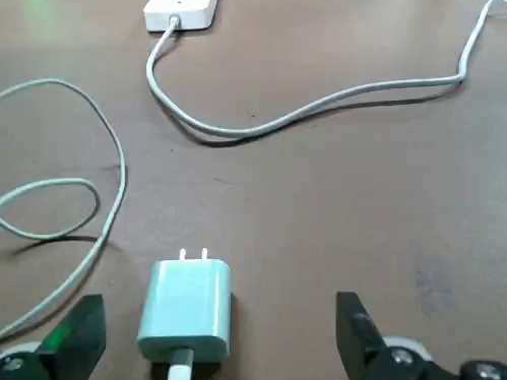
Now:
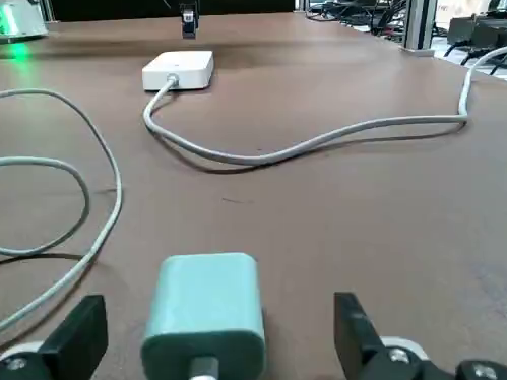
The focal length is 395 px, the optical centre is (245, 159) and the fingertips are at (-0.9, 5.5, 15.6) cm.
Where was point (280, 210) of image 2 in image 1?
[265, 193]
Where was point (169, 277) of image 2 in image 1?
[156, 284]
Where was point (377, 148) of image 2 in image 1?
[367, 115]
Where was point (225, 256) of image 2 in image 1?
[203, 263]
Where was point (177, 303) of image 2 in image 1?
[161, 309]
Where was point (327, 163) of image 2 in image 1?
[316, 132]
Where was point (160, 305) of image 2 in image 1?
[148, 309]
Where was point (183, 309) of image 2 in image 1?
[166, 315]
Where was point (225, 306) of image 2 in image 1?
[198, 313]
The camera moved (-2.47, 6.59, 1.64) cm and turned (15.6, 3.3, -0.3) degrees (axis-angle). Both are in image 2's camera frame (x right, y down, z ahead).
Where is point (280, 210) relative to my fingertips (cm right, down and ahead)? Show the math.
Match in image 1: (265, 193)
Lens distortion: small
Without the rotation = (265, 193) rotated by (-15.6, -3.3, 0.3) degrees = (242, 307)
Disparity in y = 307 - 210 = 97 px
Pixels from centre = 307 - 159 = 148 px
Depth = (focal length · move down - pixels from centre · move ahead) / disparity = (395 · 6.59 - 148 · 1.64) / 97 = (2603.05 - 242.72) / 97 = 2360.33 / 97 = 24.3 cm
Right of the camera = (x - centre x) · depth / focal length = (280 - 245) · 24.3 / 395 = 2.2 cm
Down from the camera = (y - centre y) · depth / focal length = (210 - 159) · 24.3 / 395 = 3.1 cm
Offset = (right, down, depth) - fingertips = (2.2, 3.1, 24.3) - (-0.9, 5.5, 15.6) = (3.1, -2.4, 8.7) cm
Between the fingers? no
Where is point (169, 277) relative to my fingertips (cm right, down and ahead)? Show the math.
Match in image 1: (156, 284)
Lens distortion: small
Without the rotation = (156, 284) rotated by (-15.6, -3.3, 0.3) degrees = (116, 420)
Disparity in y = 420 - 277 = 143 px
Pixels from centre = 420 - 159 = 261 px
Depth = (focal length · move down - pixels from centre · move ahead) / disparity = (395 · 6.59 - 261 · 1.64) / 143 = (2603.05 - 428.04) / 143 = 2175.01 / 143 = 15.2 cm
Right of the camera = (x - centre x) · depth / focal length = (169 - 245) · 15.2 / 395 = -2.9 cm
Down from the camera = (y - centre y) · depth / focal length = (277 - 159) · 15.2 / 395 = 4.5 cm
Offset = (right, down, depth) - fingertips = (-2.9, 4.5, 15.2) - (-0.9, 5.5, 15.6) = (-2.0, -1.0, -0.4) cm
Between the fingers? maybe
